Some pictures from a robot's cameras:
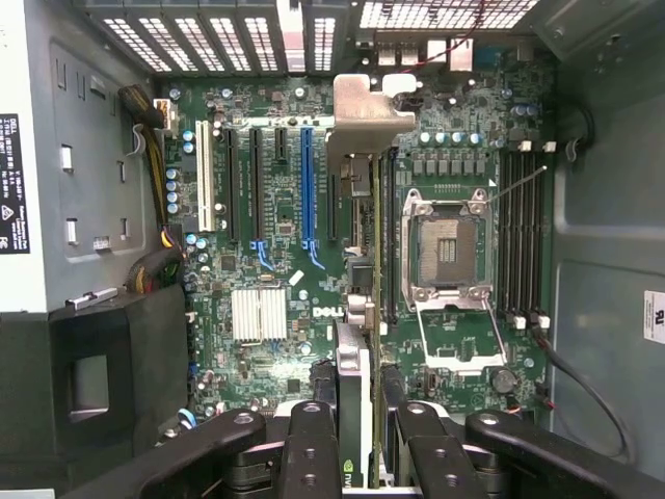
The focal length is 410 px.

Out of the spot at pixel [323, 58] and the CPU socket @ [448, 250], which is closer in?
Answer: spot at pixel [323, 58]
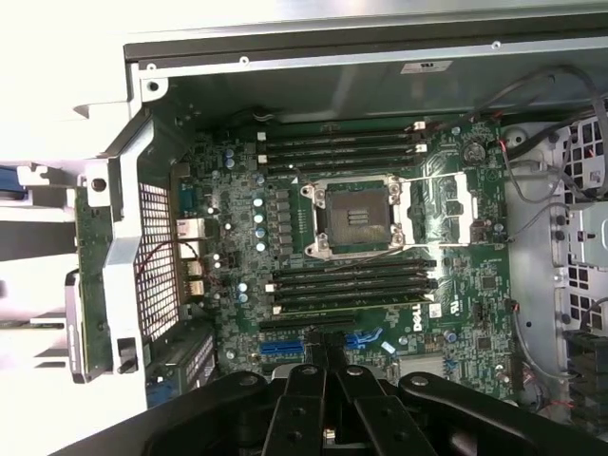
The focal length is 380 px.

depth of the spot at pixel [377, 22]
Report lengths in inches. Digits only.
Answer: 7.8
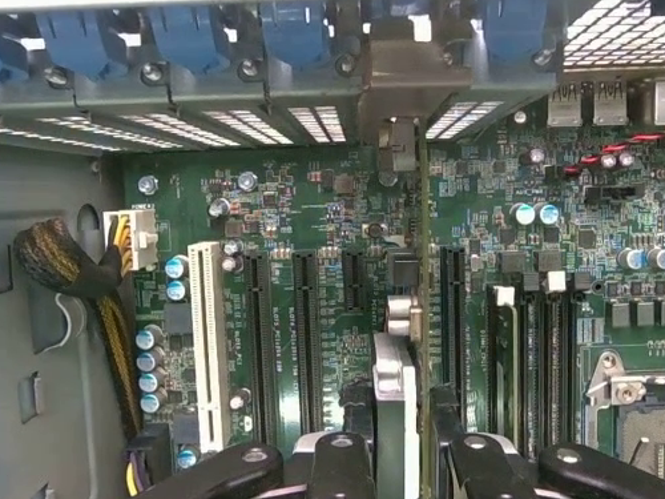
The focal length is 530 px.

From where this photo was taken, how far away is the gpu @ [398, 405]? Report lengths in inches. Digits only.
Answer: 5.2
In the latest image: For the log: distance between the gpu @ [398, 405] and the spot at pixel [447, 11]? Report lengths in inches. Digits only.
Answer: 3.6
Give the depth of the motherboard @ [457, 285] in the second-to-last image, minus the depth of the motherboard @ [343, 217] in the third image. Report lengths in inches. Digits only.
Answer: 5.4
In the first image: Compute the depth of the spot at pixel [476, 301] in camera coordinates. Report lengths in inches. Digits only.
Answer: 13.4
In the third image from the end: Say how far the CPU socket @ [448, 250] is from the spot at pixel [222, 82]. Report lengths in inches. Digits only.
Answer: 9.0
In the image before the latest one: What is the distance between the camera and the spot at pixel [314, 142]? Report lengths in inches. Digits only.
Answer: 13.7
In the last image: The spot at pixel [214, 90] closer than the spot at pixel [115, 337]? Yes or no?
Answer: yes
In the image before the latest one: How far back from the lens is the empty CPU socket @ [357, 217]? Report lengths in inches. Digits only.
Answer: 13.8
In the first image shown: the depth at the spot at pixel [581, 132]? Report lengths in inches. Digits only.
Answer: 12.2
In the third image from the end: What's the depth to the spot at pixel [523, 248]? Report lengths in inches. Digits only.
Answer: 13.5
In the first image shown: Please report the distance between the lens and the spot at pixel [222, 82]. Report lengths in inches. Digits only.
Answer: 12.9
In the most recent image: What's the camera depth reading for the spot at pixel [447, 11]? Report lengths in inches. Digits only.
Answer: 4.0
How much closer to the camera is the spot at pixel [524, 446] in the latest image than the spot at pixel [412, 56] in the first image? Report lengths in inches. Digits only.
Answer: 3.7
